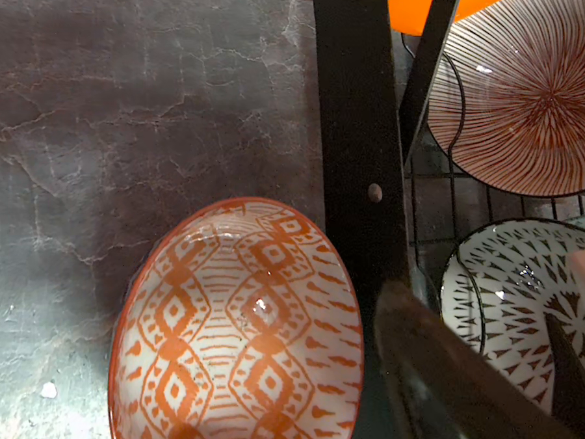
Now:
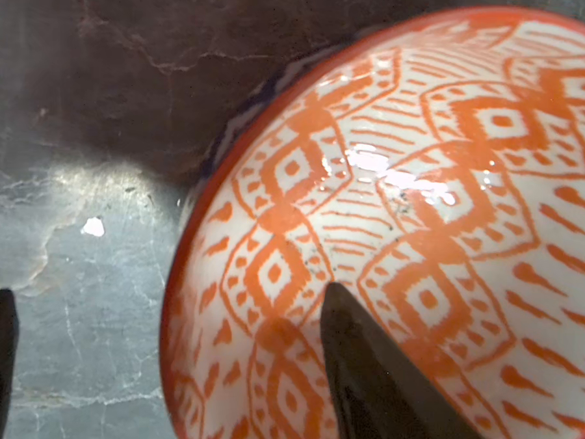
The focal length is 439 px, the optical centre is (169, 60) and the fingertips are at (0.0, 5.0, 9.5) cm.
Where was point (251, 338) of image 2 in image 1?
out of view
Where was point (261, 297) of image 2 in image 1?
[168, 409]
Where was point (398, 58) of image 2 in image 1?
[213, 227]
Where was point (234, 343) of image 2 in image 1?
out of view
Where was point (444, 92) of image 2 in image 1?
[243, 242]
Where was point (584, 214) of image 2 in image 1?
[320, 295]
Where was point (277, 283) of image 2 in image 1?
[177, 398]
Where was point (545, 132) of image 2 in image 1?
[290, 253]
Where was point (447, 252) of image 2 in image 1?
[274, 345]
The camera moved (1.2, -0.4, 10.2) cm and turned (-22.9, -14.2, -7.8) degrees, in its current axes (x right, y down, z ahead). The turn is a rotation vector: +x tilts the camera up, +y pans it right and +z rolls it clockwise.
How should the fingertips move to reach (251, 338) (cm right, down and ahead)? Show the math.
Same point in image 1: out of view, so can't triangulate
Depth by eye ≈ 12.1 cm
Right of the camera ≈ 2.3 cm
Down from the camera ≈ 7.2 cm
Offset = (right, down, depth) − fingertips = (2.3, 7.2, 12.1) − (0.0, 5.0, 9.5) = (2.3, 2.2, 2.6) cm
Is that point where the fingertips would close? no
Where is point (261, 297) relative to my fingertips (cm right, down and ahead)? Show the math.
Same point in image 1: (168, 409)
Lens distortion: small, but non-square pixels can throw off triangulation
Depth by eye ≈ 12.8 cm
Right of the camera ≈ 2.7 cm
Down from the camera ≈ 6.5 cm
Offset = (right, down, depth) − fingertips = (2.7, 6.5, 12.8) − (0.0, 5.0, 9.5) = (2.7, 1.5, 3.3) cm
Is that point where the fingertips would close? no
